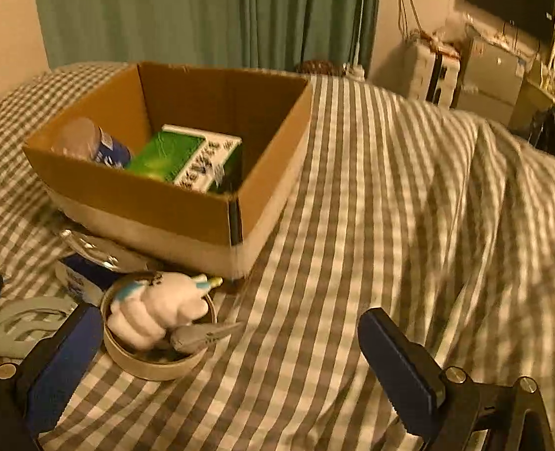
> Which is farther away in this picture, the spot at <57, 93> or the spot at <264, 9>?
The spot at <264, 9> is deeper.
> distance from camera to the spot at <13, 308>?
16.6 cm.
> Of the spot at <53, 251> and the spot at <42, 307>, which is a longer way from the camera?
The spot at <53, 251>.
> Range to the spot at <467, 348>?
About 18.6 cm from the camera.
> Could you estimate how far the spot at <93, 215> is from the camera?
It's 21.9 cm away.
